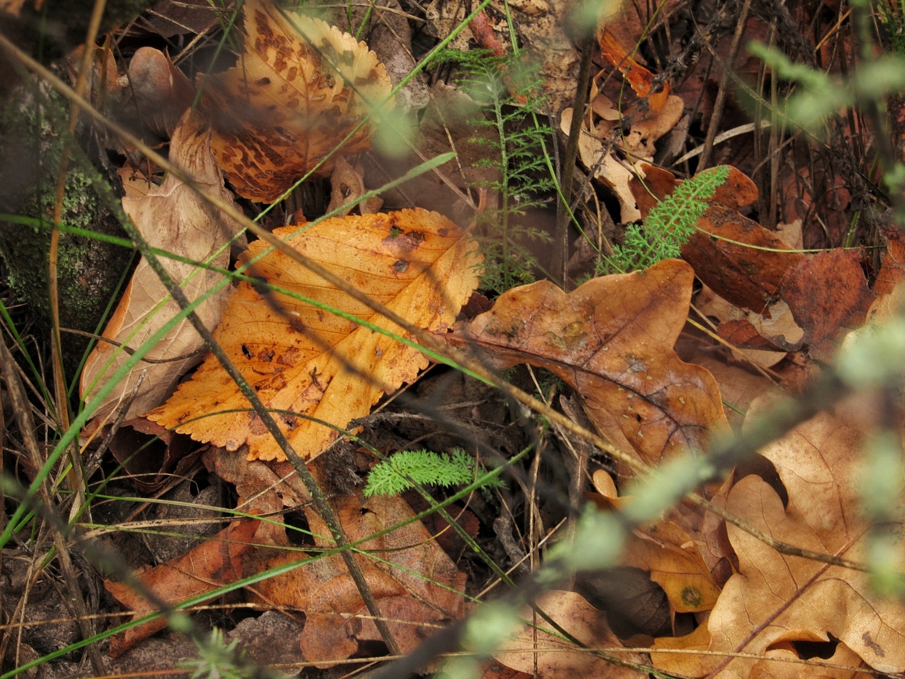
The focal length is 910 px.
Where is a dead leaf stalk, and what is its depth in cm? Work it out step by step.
Position in the image: (570, 164)
Edges: (563, 289), (588, 35)
Apparent span = sqrt((588 - 563)^2 + (289 - 35)^2) = 255 px
True span: about 6.6 cm
Depth = focal length * true span / apparent span = 910 * 6.6 / 255 = 23.6 cm
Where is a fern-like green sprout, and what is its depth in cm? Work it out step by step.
Position in the image: (507, 158)
Edges: (498, 57), (518, 283)
Apparent span = sqrt((518 - 498)^2 + (283 - 57)^2) = 227 px
True span: about 6.4 cm
Depth = focal length * true span / apparent span = 910 * 6.4 / 227 = 25.7 cm
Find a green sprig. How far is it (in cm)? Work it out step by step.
Position in the image: (421, 471)
Edges: (369, 478), (499, 480)
Apparent span = sqrt((499 - 369)^2 + (480 - 478)^2) = 130 px
True span: about 3.4 cm
Depth = focal length * true span / apparent span = 910 * 3.4 / 130 = 23.8 cm
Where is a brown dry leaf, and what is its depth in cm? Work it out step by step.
Position in the image: (320, 337)
Edges: (193, 437), (456, 228)
Apparent span = sqrt((456 - 193)^2 + (437 - 228)^2) = 336 px
True span: about 9.6 cm
Depth = focal length * true span / apparent span = 910 * 9.6 / 336 = 26.0 cm
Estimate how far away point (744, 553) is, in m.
0.225
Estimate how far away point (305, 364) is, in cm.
25.9
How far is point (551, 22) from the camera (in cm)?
30.8
